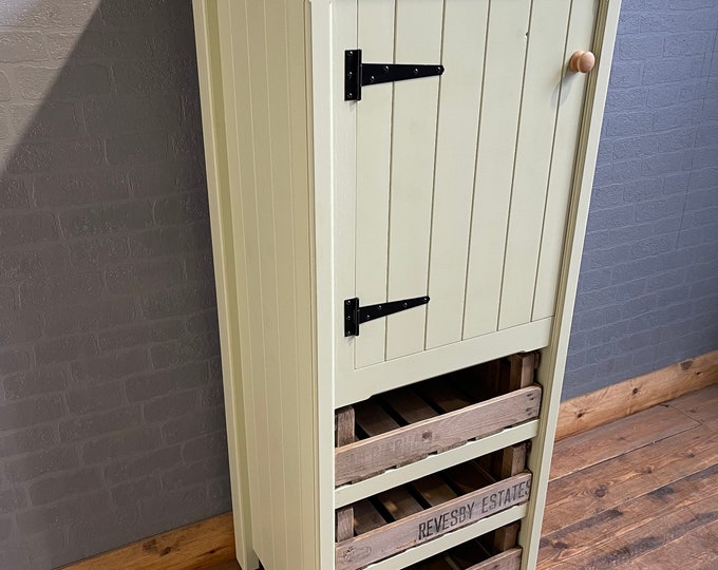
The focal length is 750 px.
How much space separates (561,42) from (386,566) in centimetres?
118

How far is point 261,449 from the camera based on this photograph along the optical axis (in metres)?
1.83

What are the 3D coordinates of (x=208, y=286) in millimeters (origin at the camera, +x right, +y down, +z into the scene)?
(-373, 4, 1863)

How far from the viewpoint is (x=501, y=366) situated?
1820 millimetres

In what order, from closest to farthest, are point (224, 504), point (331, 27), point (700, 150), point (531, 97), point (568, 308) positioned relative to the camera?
point (331, 27) → point (531, 97) → point (568, 308) → point (224, 504) → point (700, 150)

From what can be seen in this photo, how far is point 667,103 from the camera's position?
2469 millimetres

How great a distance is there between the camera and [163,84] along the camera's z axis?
1656 millimetres

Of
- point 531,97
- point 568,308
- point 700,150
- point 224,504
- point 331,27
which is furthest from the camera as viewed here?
point 700,150

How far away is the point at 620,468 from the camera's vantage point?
2.66m

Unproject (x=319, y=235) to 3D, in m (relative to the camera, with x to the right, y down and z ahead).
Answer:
(-0.07, -0.08, 1.30)

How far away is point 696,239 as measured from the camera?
2.79m

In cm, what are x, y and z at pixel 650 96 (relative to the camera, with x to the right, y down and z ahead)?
(94, -61, 242)

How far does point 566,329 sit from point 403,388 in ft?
1.36

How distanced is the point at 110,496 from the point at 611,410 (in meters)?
1.88

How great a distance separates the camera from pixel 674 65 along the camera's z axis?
95.3 inches

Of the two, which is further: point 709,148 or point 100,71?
point 709,148

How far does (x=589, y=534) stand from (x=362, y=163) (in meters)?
1.60

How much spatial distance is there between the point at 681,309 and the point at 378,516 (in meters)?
1.74

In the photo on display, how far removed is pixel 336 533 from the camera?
1.63 meters

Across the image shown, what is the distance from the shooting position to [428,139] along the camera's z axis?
137 centimetres

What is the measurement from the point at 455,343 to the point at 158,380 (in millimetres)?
780

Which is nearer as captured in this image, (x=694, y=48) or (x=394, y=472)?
(x=394, y=472)

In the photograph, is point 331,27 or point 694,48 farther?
point 694,48
